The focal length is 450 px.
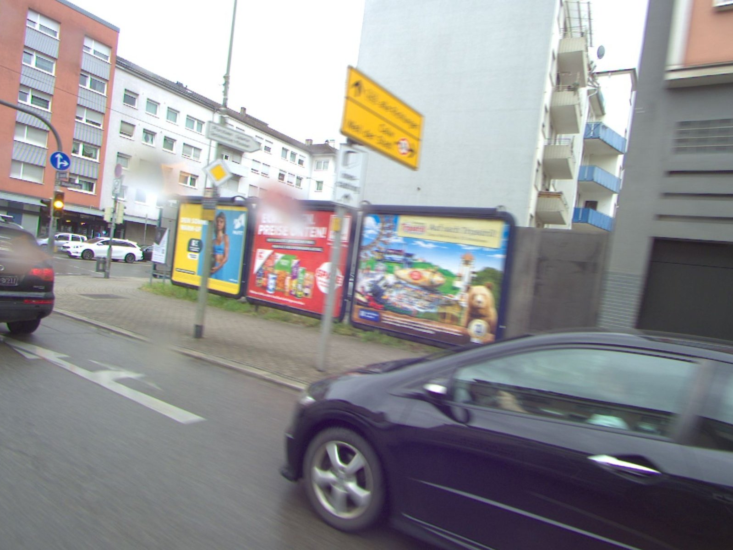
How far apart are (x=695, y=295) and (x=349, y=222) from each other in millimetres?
7189

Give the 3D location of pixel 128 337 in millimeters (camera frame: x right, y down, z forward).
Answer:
(-4387, 1112, 8482)

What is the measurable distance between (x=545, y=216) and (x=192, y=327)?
70.4ft

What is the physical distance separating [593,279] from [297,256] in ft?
23.9

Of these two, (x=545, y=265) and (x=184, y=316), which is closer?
(x=545, y=265)

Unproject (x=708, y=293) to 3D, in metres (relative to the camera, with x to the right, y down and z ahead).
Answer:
(5.55, 0.29, 7.12)

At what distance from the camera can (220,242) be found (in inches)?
556

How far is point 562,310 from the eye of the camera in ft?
26.7

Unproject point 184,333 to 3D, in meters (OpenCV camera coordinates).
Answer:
(-3.69, 1.15, 9.31)

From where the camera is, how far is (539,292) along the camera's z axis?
331 inches

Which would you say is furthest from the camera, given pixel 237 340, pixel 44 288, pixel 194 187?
pixel 194 187

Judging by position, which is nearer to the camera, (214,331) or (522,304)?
(522,304)

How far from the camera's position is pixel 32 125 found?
36.4m

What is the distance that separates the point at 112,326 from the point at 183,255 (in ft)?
20.5

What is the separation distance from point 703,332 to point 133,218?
4460 cm

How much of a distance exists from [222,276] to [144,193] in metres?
36.3

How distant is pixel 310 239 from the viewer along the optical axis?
39.1ft

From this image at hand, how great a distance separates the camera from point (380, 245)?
10.6m

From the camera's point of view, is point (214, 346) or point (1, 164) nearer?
point (214, 346)

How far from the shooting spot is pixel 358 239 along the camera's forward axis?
1091 centimetres

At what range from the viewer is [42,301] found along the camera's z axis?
657 centimetres

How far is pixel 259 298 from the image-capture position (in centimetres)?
1291

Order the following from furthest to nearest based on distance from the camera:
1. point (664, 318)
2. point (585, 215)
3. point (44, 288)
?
1. point (585, 215)
2. point (664, 318)
3. point (44, 288)
